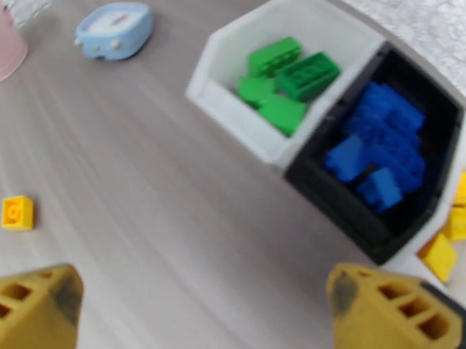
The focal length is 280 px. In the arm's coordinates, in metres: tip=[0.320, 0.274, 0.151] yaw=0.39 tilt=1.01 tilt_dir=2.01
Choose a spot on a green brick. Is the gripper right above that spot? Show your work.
Green brick: at (275, 56)
Where the gripper would land: (224, 291)
Error right in the picture ~ 0.061 m
Error up in the picture ~ 0.225 m
Picture right, in the arm's axes = (cos(yaw), sin(yaw)) = (cos(0.39), sin(0.39)) = (0.925, 0.380)
Picture up, in the arm's axes = (-sin(yaw), cos(yaw)) = (-0.380, 0.925)
Move = error right * picture right + error up * picture up = 0.061 * (0.925, 0.380) + 0.225 * (-0.380, 0.925) = (-0.029, 0.231) m
Target = tip + move = (0.320, 0.274) + (-0.029, 0.231) = (0.291, 0.505) m
Length of the move = sqrt((-0.029)**2 + 0.231**2) = 0.233 m
Lined up (within 0.02 m)? 0.233 >= 0.02, so no
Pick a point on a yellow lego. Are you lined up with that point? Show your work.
Yellow lego: at (18, 214)
Where the gripper would land: (224, 291)
Error right in the picture ~ -0.207 m
Error up in the picture ~ 0.054 m
Picture right, in the arm's axes = (cos(yaw), sin(yaw)) = (cos(0.39), sin(0.39)) = (0.925, 0.380)
Picture up, in the arm's axes = (-sin(yaw), cos(yaw)) = (-0.380, 0.925)
Move = error right * picture right + error up * picture up = -0.207 * (0.925, 0.380) + 0.054 * (-0.380, 0.925) = (-0.212, -0.029) m
Target = tip + move = (0.320, 0.274) + (-0.212, -0.029) = (0.108, 0.245) m
Length of the move = sqrt((-0.212)**2 + (-0.029)**2) = 0.214 m
Lined up (within 0.02 m)? 0.214 >= 0.02, so no
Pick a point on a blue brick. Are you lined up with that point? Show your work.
Blue brick: at (380, 191)
Where the gripper would land: (224, 291)
Error right in the picture ~ 0.129 m
Error up in the picture ~ 0.062 m
Picture right, in the arm's axes = (cos(yaw), sin(yaw)) = (cos(0.39), sin(0.39)) = (0.925, 0.380)
Picture up, in the arm's axes = (-sin(yaw), cos(yaw)) = (-0.380, 0.925)
Move = error right * picture right + error up * picture up = 0.129 * (0.925, 0.380) + 0.062 * (-0.380, 0.925) = (0.096, 0.106) m
Target = tip + move = (0.320, 0.274) + (0.096, 0.106) = (0.416, 0.380) m
Length of the move = sqrt(0.096**2 + 0.106**2) = 0.143 m
Lined up (within 0.02 m)? 0.143 >= 0.02, so no
